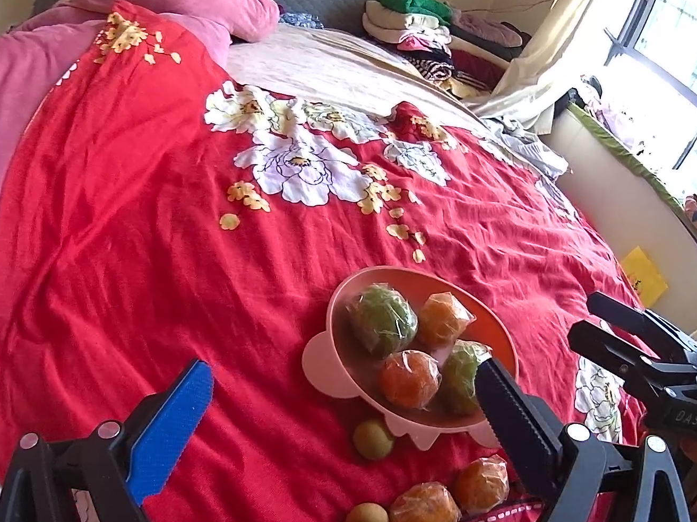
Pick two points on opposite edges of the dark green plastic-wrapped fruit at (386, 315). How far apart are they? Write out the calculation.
True size ≈ 4.2 cm
Edge pixels: (360, 340), (405, 299)
Size in pixels = √((405 − 360)² + (340 − 299)²) = 61 px
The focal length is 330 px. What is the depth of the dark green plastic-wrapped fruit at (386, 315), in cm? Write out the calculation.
Distance from the camera = focal length × true size ÷ size in pixels = 330 × 4.2 ÷ 61 = 22.7 cm
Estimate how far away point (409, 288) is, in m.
0.27
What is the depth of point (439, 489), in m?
0.16
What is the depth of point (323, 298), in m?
0.25
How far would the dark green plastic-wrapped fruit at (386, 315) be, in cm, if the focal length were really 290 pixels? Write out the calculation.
Distance from the camera = focal length × true size ÷ size in pixels = 290 × 4.2 ÷ 61 = 20.0 cm
